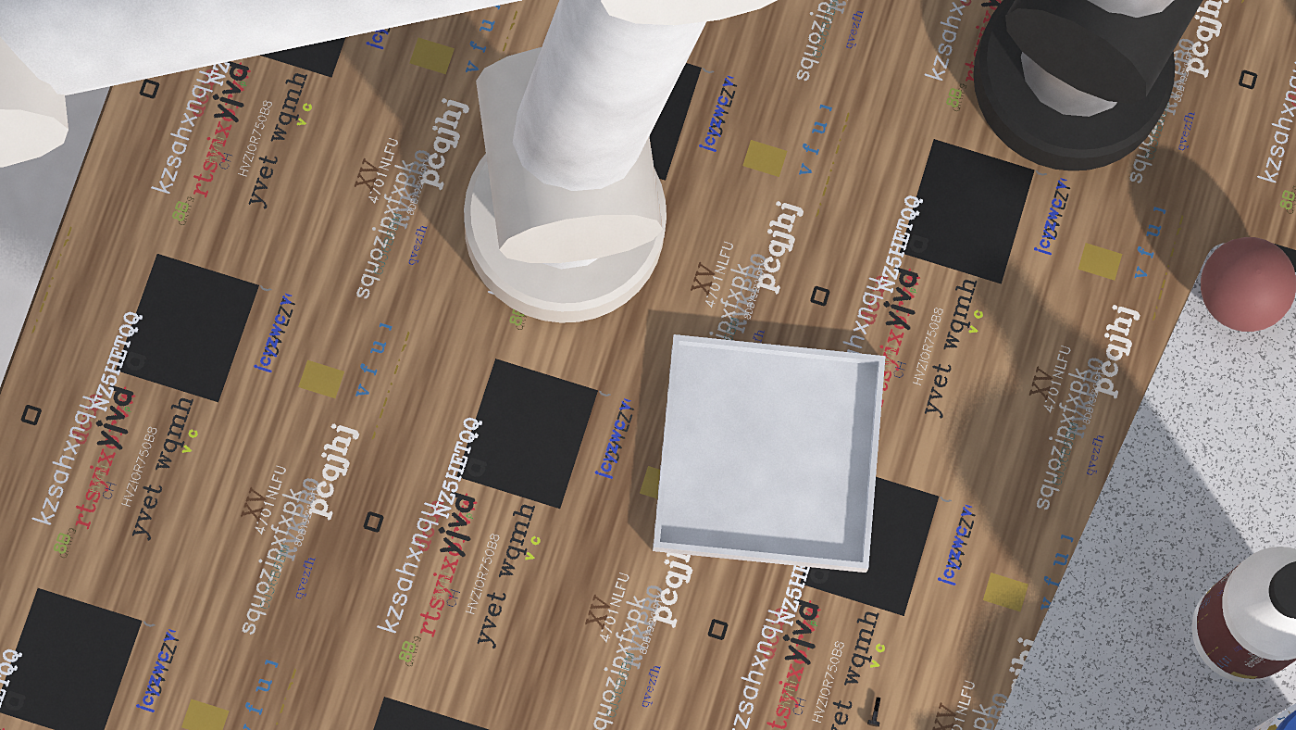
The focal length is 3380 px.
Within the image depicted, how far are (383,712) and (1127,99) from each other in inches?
21.90

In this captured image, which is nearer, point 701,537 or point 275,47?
point 275,47

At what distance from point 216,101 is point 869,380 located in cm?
43.1

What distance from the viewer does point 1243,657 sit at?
1930 millimetres

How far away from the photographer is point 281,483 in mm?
2001

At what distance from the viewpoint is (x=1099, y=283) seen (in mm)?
2051

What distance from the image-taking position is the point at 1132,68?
1.876 metres

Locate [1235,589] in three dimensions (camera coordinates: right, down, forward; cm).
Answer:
(33.0, 12.6, 190.1)

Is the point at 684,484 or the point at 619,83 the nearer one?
the point at 619,83

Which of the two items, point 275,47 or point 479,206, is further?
point 479,206

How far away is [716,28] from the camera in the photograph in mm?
2078

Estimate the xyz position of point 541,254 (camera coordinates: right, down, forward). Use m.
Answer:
(-0.060, -0.062, 1.906)

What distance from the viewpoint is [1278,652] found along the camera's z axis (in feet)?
6.220

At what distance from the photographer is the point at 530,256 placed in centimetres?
190.7

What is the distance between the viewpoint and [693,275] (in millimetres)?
2041

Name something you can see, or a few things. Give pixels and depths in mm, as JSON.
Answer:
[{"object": "tray", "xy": [769, 453], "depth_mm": 2014}]

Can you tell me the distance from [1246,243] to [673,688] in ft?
1.413

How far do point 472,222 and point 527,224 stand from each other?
15.8 cm
